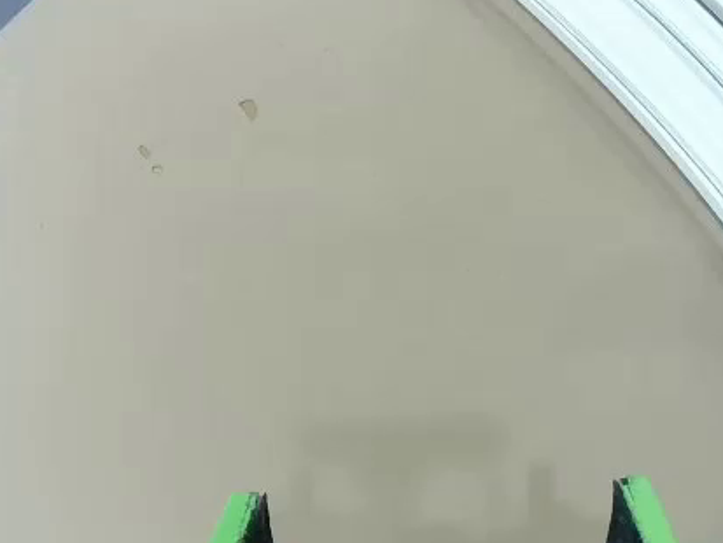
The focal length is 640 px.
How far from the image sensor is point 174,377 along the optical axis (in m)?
0.276

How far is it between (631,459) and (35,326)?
0.289 metres

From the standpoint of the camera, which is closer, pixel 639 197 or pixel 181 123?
pixel 639 197

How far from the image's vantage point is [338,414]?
25.6 centimetres

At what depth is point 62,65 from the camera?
332 mm

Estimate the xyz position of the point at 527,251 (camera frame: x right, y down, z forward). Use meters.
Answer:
(0.067, -0.009, 0.251)

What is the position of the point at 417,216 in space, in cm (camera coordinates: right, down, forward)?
(2.3, -2.3, 26.4)

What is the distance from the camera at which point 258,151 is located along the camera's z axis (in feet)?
0.945

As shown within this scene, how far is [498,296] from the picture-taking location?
250mm

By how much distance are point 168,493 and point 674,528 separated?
0.715 feet

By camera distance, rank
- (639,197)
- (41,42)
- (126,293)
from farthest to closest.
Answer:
(41,42) → (126,293) → (639,197)

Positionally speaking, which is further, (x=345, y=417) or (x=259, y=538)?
(x=345, y=417)

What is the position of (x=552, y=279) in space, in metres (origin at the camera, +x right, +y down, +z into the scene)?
(0.076, 0.003, 0.247)

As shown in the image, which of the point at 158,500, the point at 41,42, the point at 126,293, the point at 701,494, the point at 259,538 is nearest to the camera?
the point at 259,538

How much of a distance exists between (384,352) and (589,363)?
8.3cm

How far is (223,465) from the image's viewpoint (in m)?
0.263

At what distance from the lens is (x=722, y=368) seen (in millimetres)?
224

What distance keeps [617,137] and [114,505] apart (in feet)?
0.921

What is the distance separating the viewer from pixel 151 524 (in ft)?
0.871

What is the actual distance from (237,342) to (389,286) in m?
0.071

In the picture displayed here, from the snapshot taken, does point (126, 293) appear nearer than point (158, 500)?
No

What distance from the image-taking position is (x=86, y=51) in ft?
1.079
